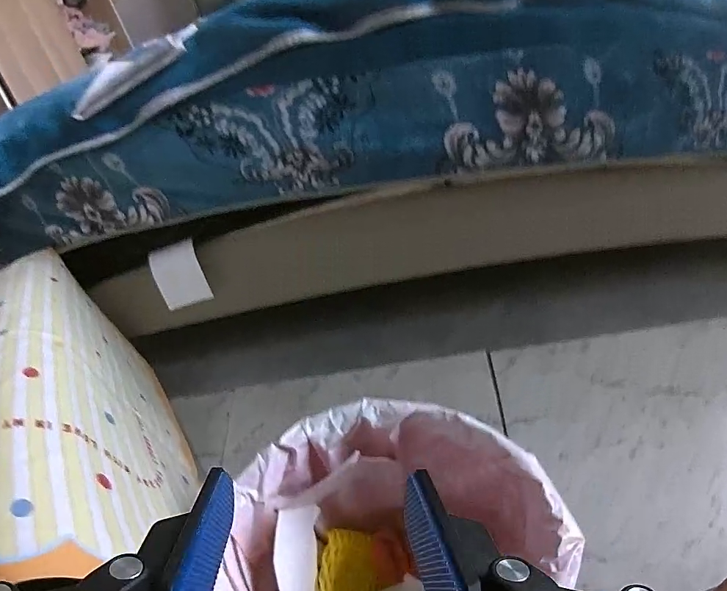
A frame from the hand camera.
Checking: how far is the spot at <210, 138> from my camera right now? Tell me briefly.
The depth of the spot at <210, 138> is 49 cm.
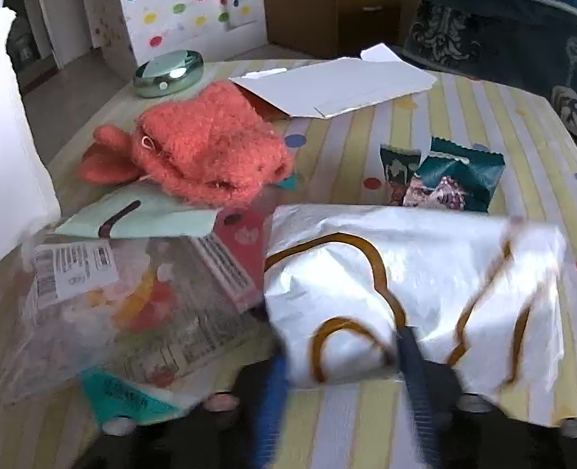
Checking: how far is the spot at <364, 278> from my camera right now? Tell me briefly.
The depth of the spot at <364, 278> is 11 cm.
